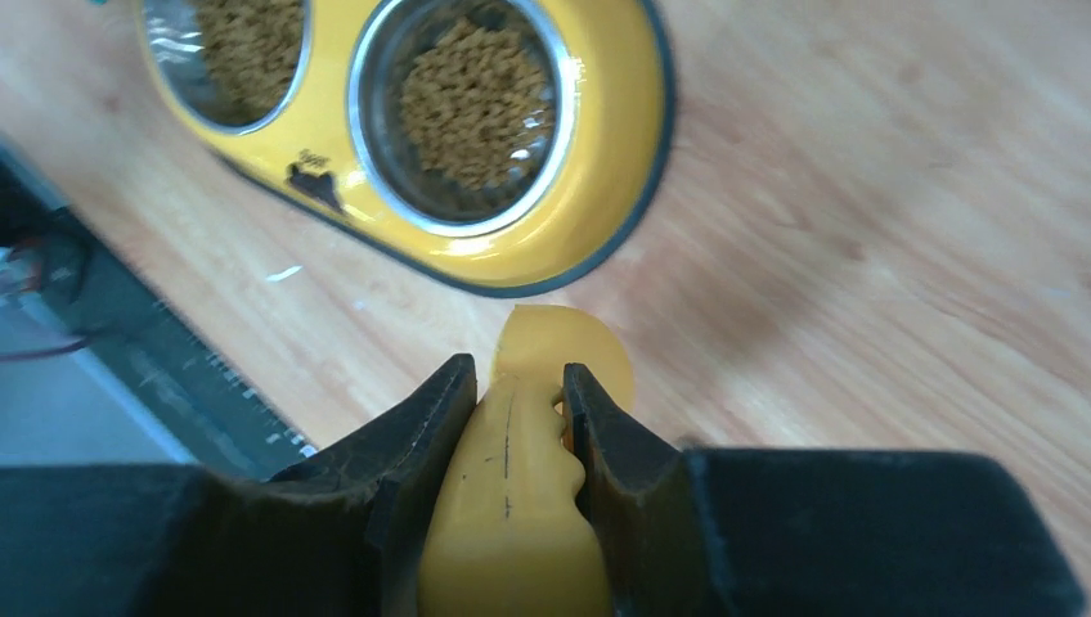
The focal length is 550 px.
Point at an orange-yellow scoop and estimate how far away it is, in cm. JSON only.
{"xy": [512, 555], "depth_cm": 7.5}
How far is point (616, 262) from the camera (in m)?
0.321
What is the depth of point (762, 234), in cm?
28.9
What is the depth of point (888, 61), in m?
0.252
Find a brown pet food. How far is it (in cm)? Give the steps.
Position in the image: (475, 109)
Opposite edges: (446, 176), (510, 32)
Size in pixels = √((510 - 446)² + (176 - 32)²) = 158 px
Real size ≈ 8.9 cm
Distance = focal length × real size / size in pixels = 550 × 8.9 / 158 = 31.0 cm
